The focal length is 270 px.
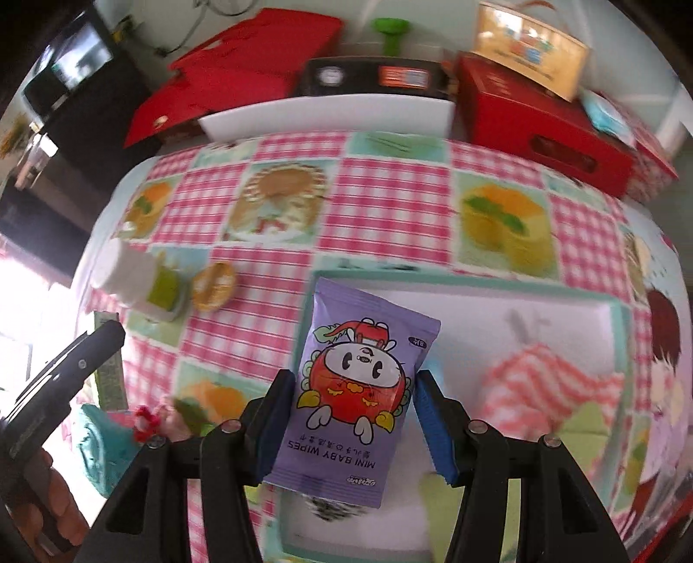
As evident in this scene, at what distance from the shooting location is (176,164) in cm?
32.1

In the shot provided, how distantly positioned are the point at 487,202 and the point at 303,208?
189 millimetres

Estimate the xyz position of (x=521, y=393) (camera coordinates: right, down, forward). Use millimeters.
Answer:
(114, 59, 145)

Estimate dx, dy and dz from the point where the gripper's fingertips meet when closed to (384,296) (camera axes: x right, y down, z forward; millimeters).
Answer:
(25, -43, 83)

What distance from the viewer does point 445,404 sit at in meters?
0.088

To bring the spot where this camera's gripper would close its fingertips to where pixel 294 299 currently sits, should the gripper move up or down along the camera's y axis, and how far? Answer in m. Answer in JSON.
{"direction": "up", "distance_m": 0.042}

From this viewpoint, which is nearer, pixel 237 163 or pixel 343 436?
pixel 343 436

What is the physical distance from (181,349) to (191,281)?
0.074 metres

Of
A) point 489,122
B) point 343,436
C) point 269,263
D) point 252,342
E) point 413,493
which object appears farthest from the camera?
point 489,122

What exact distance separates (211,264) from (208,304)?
0.042 m

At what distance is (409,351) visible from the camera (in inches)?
4.31

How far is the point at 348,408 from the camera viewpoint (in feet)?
0.339

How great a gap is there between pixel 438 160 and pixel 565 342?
0.229 m

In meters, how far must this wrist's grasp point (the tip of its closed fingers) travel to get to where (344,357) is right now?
0.026

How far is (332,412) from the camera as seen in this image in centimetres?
10.3

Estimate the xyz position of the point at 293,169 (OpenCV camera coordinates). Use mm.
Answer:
(-67, -157, 273)

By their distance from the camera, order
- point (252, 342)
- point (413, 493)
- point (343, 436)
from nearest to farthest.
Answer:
point (343, 436)
point (413, 493)
point (252, 342)

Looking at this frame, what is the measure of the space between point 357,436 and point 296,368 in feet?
0.382

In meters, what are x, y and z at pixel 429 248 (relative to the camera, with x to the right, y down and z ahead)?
(0.069, -0.050, 0.225)

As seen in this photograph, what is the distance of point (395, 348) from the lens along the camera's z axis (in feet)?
0.358

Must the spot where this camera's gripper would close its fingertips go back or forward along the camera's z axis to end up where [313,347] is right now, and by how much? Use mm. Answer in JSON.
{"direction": "back", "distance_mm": 19}

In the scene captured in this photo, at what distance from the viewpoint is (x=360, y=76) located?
0.814 ft

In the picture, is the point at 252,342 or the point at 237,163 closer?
the point at 252,342

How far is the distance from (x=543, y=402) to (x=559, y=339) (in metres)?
0.065

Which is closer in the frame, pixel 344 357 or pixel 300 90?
pixel 344 357

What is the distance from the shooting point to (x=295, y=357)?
211 mm

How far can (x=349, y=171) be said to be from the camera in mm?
261
